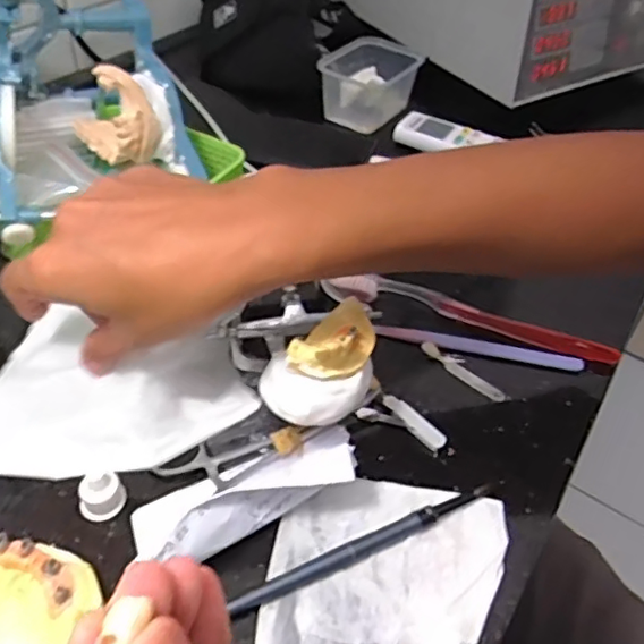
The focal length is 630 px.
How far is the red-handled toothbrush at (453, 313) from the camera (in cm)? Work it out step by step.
Opposite edges: (330, 279), (619, 355)
Physical size across the view ~ 19.5 cm
Size in pixels = sqrt((619 - 330)**2 + (355 - 279)**2) = 299 px
Distance from the camera = focal length * physical size / size in pixels = 630 * 19.5 / 299 = 41.1 cm
